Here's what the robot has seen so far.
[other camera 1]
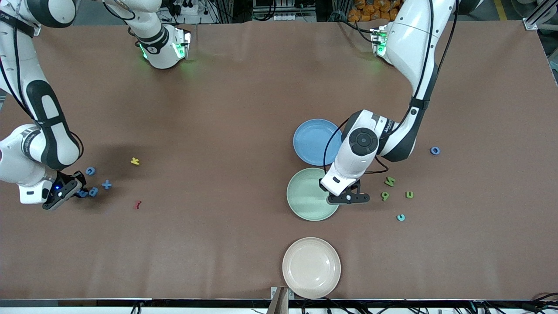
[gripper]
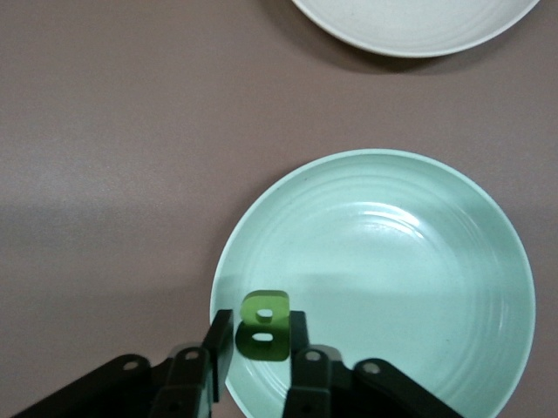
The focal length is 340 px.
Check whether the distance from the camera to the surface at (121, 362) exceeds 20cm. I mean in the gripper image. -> No
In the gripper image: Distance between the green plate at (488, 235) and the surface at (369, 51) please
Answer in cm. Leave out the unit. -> 14.3
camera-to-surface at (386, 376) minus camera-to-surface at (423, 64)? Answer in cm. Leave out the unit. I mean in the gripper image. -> -12.2
